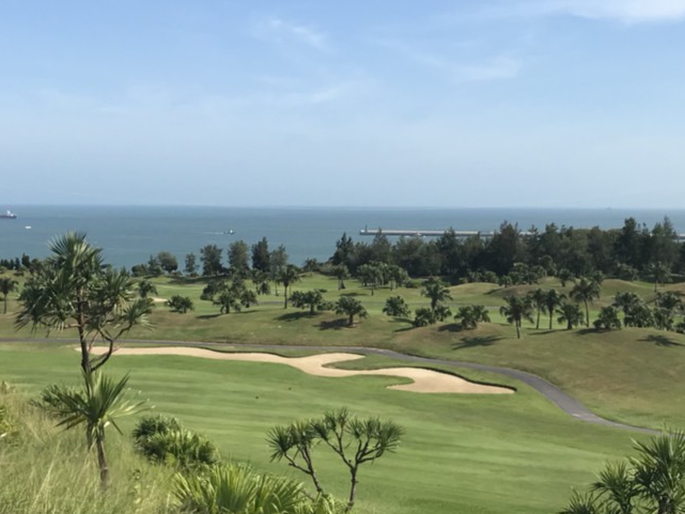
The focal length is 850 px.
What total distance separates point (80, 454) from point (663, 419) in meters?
41.5

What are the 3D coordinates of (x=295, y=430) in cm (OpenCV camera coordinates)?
(-143, 508, 2527)

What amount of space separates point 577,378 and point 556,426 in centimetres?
1322

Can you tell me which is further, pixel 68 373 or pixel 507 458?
pixel 68 373

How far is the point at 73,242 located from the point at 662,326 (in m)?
61.9

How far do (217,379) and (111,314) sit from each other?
28.3 m

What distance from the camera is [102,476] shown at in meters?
12.7

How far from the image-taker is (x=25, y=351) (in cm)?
5832

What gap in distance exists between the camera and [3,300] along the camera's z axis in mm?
77915

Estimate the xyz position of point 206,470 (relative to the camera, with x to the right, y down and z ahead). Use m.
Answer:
(-2.72, 4.23, 16.96)

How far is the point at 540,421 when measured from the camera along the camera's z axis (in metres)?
45.9

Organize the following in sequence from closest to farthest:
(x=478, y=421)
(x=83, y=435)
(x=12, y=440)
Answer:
(x=12, y=440) → (x=83, y=435) → (x=478, y=421)

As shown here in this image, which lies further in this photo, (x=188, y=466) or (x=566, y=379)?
(x=566, y=379)

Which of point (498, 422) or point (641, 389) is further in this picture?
point (641, 389)

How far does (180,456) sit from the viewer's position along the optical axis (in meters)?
19.6

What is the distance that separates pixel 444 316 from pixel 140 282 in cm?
5802

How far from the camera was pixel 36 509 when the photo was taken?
7.04 meters

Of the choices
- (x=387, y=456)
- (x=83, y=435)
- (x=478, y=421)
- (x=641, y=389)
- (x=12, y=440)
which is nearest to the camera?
(x=12, y=440)

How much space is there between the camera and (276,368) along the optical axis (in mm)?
57658

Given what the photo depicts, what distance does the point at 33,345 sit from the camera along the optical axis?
2432 inches

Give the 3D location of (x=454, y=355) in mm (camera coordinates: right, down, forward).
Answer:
(8384, 7438, 65806)

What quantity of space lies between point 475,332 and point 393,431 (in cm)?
4764

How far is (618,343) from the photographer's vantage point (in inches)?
2513
